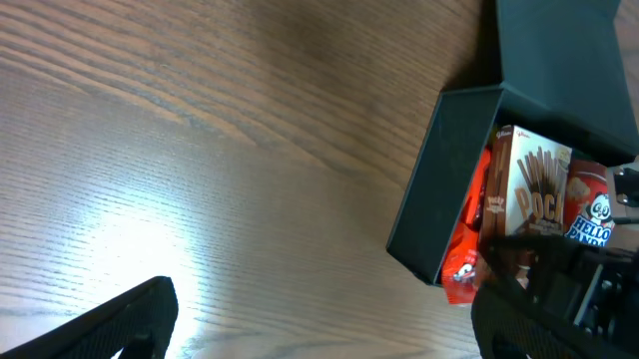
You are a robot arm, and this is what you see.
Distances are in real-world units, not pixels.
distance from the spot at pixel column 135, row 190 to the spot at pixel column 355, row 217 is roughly 21 centimetres
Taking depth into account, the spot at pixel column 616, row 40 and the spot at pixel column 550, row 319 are 44 centimetres apart.
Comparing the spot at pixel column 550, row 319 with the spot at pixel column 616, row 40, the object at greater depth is the spot at pixel column 616, row 40.
